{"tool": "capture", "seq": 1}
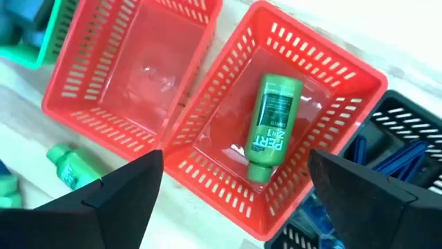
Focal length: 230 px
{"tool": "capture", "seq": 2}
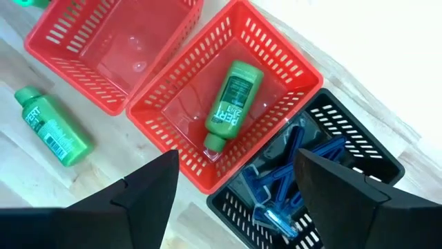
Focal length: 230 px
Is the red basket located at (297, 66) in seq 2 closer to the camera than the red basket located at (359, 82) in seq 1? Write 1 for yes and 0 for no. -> 0
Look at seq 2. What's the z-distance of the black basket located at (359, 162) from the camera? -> Approx. 24.5 centimetres
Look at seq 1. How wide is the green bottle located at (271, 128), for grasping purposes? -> Approx. 3.6 centimetres
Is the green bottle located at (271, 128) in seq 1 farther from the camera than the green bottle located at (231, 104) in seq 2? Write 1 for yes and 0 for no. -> 0
